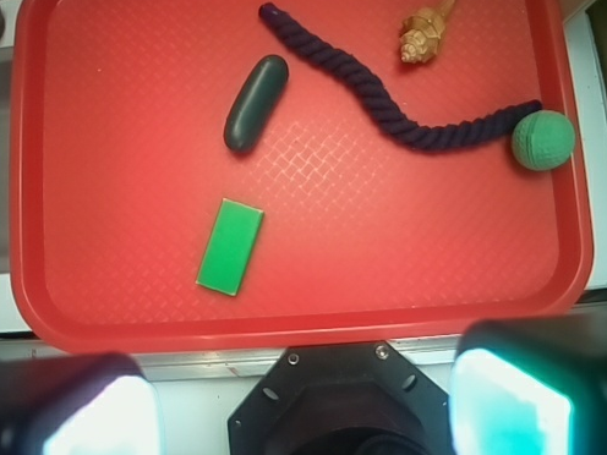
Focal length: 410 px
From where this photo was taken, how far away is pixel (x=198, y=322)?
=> Around 288 mm.
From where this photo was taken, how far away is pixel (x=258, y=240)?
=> Around 292 mm.
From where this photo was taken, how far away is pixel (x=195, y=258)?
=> Around 291 mm.
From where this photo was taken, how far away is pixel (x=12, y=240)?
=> Around 279 mm.
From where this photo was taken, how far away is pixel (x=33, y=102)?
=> Around 295 mm.
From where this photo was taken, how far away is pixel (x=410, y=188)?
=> Around 295 mm.
